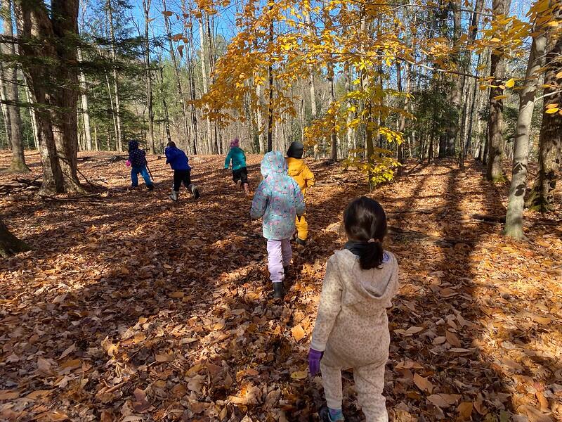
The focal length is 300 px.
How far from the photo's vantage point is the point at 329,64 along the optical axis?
6.71 meters

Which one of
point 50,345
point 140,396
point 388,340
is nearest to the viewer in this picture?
point 388,340

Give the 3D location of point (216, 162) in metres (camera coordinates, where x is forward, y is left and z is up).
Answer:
(17.52, 3.74, 2.77)

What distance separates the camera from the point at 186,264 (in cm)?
540

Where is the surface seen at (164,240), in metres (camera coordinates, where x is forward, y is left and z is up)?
(6.26, 2.40, -0.61)

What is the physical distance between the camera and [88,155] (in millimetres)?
19938

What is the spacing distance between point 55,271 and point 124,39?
554 centimetres

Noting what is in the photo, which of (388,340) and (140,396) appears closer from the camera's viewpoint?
(388,340)

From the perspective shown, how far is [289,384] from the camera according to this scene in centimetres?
292

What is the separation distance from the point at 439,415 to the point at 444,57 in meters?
5.11

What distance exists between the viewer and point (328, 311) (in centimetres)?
201

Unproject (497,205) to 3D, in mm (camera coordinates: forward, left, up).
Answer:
(7480, -5321, 129)

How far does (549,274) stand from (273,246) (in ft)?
13.3

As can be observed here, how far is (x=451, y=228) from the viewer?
6.42 meters

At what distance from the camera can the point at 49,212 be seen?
761 centimetres

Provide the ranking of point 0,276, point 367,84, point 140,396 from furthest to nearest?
1. point 367,84
2. point 0,276
3. point 140,396

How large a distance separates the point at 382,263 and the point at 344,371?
1.73 m

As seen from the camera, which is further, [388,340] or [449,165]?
[449,165]

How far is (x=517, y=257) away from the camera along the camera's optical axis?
4.98m

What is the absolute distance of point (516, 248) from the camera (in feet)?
17.1

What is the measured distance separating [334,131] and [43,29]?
7.84 meters

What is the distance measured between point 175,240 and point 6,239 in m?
2.77

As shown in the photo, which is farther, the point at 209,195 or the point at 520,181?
the point at 209,195
